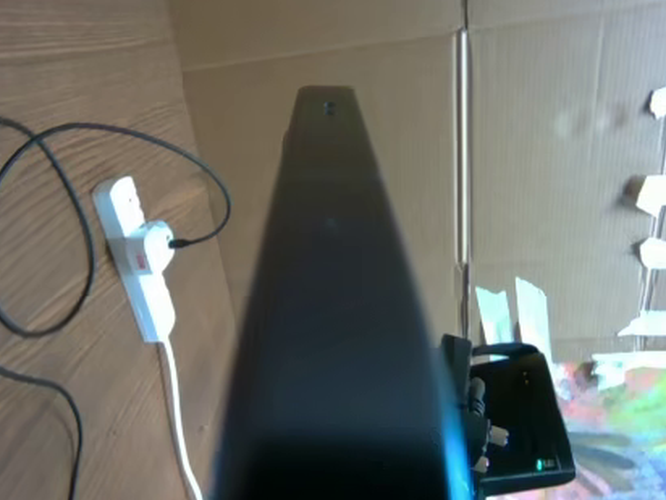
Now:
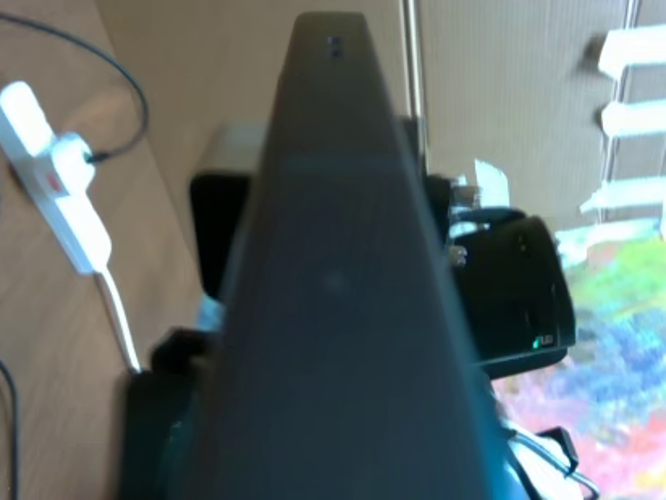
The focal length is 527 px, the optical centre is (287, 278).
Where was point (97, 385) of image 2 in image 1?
[144, 447]
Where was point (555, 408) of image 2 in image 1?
out of view
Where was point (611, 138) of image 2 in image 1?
[650, 270]
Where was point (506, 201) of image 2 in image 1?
[543, 321]
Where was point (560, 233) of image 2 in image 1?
[597, 356]
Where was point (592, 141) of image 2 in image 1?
[630, 271]
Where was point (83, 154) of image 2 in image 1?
[167, 240]
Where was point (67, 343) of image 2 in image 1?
[127, 403]
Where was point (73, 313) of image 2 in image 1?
[136, 376]
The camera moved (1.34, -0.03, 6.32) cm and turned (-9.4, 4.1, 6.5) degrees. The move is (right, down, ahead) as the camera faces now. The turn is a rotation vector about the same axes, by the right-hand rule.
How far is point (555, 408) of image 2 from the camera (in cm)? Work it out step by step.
Same point in image 1: out of view, so can't triangulate
Depth by eye ≈ 123.6 cm
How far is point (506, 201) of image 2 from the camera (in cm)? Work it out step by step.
Same point in image 1: (543, 321)
Lens distortion: small
Corrected for the turn = (543, 321) rotated by (9.4, -4.1, -6.5) degrees = (497, 208)
Disparity in x = 497 - 506 = -9 px, too small to triangulate
Depth by eye ≈ 92.7 cm
